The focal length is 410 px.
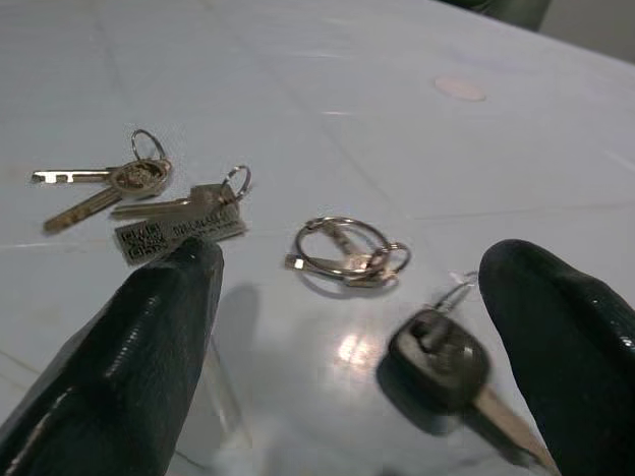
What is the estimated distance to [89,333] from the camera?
6.2 centimetres

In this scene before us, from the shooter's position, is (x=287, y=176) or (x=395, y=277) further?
(x=287, y=176)

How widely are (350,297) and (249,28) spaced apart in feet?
0.960

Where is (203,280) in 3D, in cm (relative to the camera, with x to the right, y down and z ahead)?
(-2.3, 0.9, 8.4)

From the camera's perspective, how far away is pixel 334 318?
0.143 metres

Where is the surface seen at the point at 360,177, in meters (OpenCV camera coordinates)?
(0.022, -0.031, 0.209)

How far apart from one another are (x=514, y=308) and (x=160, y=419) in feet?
0.240

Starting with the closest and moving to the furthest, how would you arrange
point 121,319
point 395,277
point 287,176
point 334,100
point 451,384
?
point 121,319 → point 451,384 → point 395,277 → point 287,176 → point 334,100

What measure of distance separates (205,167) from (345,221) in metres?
0.069

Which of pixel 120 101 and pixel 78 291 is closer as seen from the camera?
pixel 78 291

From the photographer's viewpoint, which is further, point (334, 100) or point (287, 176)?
point (334, 100)

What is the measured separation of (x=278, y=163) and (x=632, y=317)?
162 mm

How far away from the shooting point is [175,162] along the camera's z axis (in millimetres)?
186

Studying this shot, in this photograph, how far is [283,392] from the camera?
121mm

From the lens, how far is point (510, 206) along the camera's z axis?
217 millimetres

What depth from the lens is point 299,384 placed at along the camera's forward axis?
124 millimetres

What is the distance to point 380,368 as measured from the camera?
132mm

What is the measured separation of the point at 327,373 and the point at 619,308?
0.269 feet

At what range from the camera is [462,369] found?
0.416 feet

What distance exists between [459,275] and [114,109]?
0.186 meters

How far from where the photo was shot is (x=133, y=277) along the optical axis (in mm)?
73

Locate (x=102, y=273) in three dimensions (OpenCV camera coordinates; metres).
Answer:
(-0.073, 0.012, 0.139)

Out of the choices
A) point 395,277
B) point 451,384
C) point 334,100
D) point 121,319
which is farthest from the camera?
point 334,100
